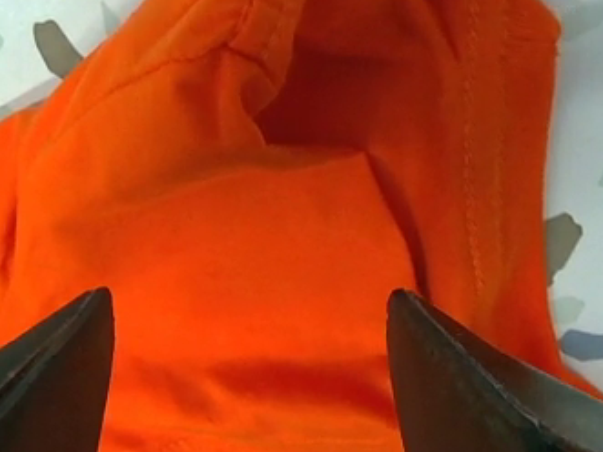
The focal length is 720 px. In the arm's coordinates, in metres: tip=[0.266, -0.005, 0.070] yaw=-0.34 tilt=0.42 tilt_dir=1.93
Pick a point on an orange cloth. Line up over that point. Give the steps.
Orange cloth: pixel (306, 135)
Spot straight below the gripper: (305, 184)
Offset right in the image ~ 0.000 m
Offset up in the image ~ 0.015 m
Image right, in the arm's axes = (cos(yaw), sin(yaw)) = (cos(-0.34), sin(-0.34)) = (0.943, -0.333)
Image up, in the arm's axes = (-sin(yaw), cos(yaw)) = (0.333, 0.943)
Move = offset right * image right + offset up * image up = 0.000 * (0.943, -0.333) + 0.015 * (0.333, 0.943) = (0.005, 0.014) m
Goal = tip + move = (0.266, -0.005) + (0.005, 0.014) = (0.271, 0.009) m
Distance to move = sqrt(0.005**2 + 0.014**2) = 0.015 m
Already lined up (within 0.02 m)? 0.015 < 0.02, so yes
